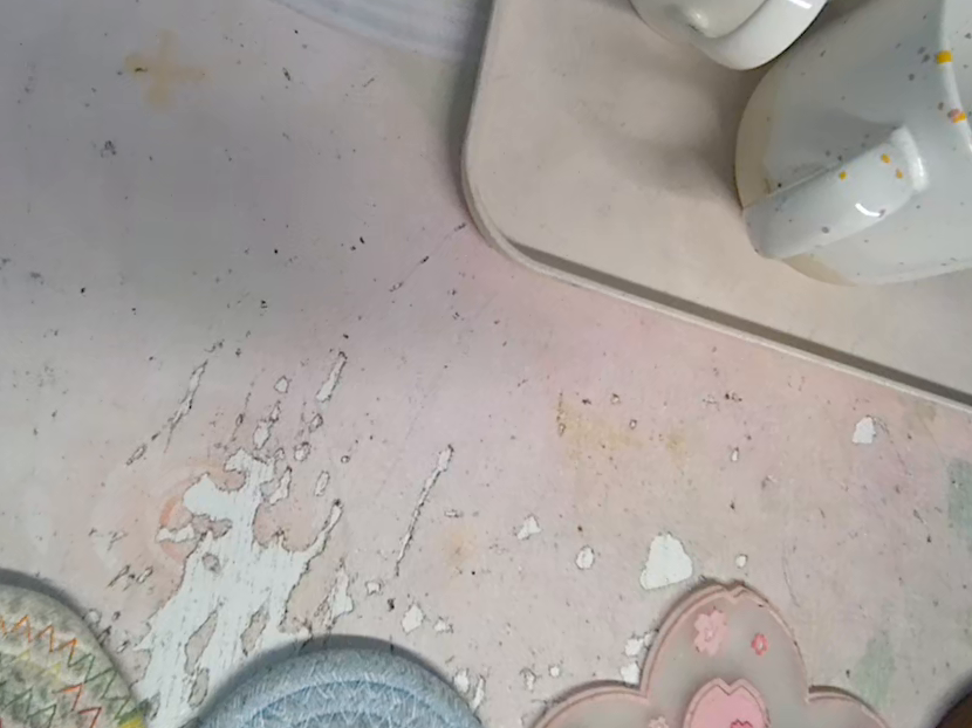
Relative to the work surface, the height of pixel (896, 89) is 3.5 inches.
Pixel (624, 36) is 0.0 inches above the work surface.
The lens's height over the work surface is 10.0 inches.
